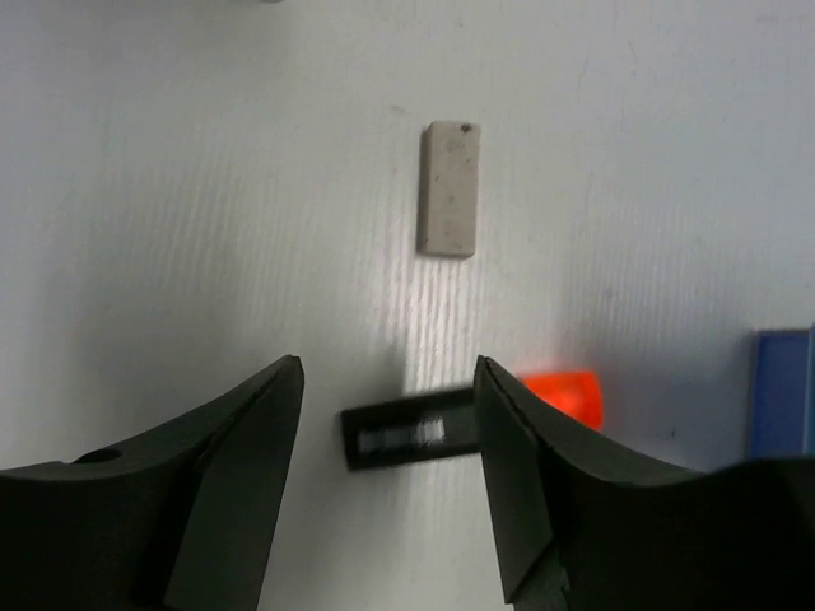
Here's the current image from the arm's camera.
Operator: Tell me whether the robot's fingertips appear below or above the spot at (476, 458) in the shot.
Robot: above
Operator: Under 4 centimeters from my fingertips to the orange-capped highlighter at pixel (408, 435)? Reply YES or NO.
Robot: NO
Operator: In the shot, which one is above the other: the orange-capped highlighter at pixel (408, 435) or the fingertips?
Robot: the fingertips
